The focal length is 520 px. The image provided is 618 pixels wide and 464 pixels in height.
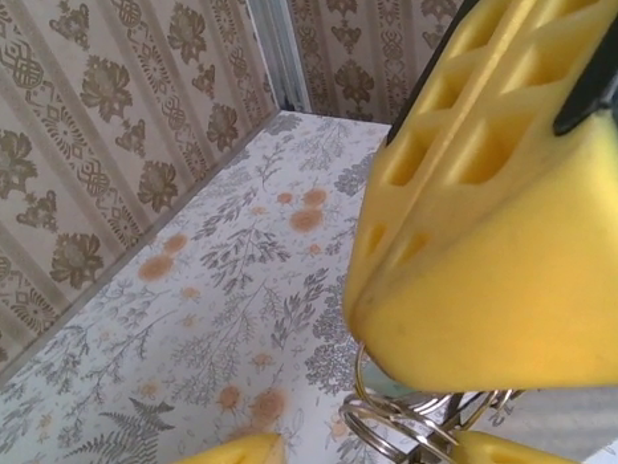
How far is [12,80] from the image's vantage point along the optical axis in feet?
1.73

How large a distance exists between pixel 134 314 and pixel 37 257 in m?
0.12

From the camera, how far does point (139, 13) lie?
0.63 m

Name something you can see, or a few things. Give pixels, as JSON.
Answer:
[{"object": "keyring", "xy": [395, 428]}]

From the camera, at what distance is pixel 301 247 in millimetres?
586

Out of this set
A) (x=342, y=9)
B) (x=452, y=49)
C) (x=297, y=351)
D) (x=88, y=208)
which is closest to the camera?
(x=452, y=49)

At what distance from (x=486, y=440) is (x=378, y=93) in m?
0.76

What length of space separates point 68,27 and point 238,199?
255 millimetres

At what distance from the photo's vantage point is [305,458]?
0.40m

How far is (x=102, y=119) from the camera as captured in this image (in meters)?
0.61

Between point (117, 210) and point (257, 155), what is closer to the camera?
point (117, 210)

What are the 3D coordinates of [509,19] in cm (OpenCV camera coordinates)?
(2.8, -3.0, 7.2)

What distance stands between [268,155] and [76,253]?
0.910 ft

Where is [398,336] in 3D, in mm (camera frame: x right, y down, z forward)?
(12, 14, 66)

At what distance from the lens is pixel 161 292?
579mm

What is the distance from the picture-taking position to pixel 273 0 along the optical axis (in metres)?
0.77

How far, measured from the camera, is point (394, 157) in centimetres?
8.5

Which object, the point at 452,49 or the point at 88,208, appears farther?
the point at 88,208
